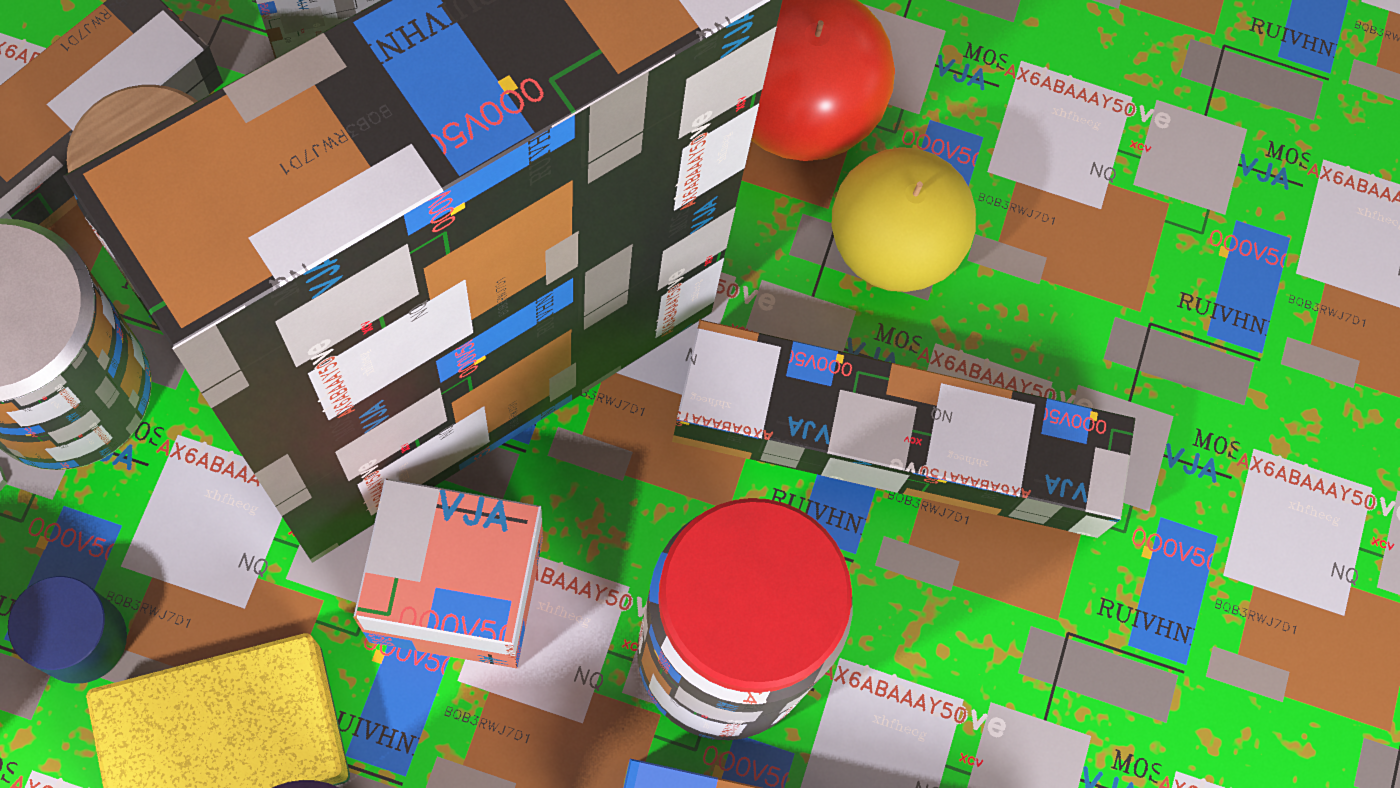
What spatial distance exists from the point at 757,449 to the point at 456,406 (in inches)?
5.69

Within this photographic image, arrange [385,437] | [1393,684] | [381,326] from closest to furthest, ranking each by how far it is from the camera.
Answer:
[381,326] → [385,437] → [1393,684]

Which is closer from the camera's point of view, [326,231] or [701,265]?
[326,231]

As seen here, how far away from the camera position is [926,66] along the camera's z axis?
2.867ft

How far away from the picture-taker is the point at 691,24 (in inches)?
21.48

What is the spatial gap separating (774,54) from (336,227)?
32.2cm

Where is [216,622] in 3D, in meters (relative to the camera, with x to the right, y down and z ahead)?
(-0.204, 0.097, 0.774)

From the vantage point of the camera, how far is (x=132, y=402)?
0.772 meters

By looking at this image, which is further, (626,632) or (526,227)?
(626,632)

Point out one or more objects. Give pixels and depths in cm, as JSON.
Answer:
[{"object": "cylinder", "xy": [67, 630], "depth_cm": 72.9}]

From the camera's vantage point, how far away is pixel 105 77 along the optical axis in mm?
802

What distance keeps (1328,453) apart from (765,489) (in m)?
0.258

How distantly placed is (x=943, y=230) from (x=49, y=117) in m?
0.391

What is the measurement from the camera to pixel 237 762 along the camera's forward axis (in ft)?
2.379

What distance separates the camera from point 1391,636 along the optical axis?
2.650 ft

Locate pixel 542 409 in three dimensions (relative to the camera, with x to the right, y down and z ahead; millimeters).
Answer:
(-68, 7, 795)

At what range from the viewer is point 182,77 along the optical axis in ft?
2.667

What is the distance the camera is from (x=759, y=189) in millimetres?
849
